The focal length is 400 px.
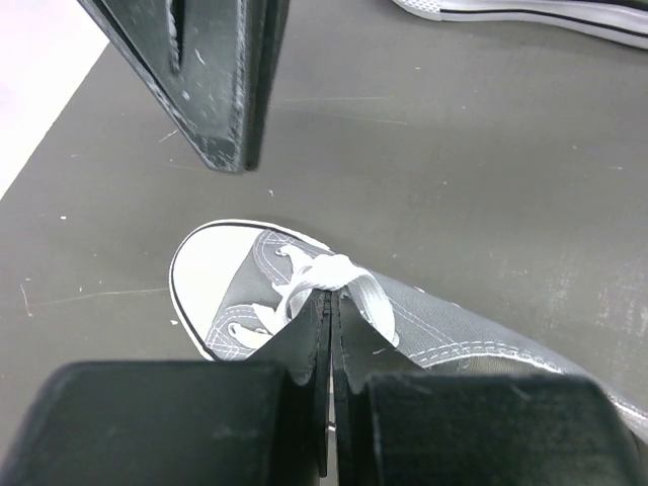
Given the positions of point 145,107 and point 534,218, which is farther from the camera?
point 145,107

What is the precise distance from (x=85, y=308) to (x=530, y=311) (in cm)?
31.5

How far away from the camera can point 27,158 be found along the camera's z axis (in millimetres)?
444

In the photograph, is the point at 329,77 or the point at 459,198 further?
the point at 329,77

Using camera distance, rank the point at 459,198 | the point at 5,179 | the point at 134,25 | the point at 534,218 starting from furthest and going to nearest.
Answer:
the point at 5,179 > the point at 459,198 > the point at 534,218 > the point at 134,25

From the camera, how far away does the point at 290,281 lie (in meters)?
0.19

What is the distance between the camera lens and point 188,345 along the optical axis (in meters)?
0.26

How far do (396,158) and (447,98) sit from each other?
0.06 meters

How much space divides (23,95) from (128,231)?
10.22 inches

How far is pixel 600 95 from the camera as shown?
9.09 inches

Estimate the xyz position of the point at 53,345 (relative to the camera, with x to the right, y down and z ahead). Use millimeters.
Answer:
(-216, 80, 306)

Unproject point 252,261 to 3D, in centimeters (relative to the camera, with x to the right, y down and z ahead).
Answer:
(-4.1, 1.0, 21.2)

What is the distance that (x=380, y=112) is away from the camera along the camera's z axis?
0.935 ft

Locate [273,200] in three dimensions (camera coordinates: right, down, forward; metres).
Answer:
(-0.040, -0.031, 0.285)

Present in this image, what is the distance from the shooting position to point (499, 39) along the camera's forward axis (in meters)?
0.27

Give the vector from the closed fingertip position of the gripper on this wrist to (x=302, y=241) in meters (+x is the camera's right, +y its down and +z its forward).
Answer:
(-0.016, -0.020, 0.067)

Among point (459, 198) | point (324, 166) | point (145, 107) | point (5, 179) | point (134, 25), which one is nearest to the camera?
point (134, 25)

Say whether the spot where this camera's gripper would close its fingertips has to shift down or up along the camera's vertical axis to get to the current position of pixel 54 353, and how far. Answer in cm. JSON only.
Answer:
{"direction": "down", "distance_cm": 6.6}

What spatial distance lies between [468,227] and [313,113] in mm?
153

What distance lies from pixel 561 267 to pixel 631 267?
3.0cm

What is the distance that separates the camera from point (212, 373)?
3.4cm

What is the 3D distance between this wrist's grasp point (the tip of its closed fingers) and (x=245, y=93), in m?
0.08

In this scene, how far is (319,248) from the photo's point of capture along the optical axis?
0.687 ft

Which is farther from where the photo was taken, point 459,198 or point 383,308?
point 459,198

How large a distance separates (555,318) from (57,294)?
0.36 meters

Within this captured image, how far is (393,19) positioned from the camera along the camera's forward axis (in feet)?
1.05

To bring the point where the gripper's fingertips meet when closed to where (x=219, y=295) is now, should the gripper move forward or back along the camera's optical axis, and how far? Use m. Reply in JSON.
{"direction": "forward", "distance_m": 0.065}
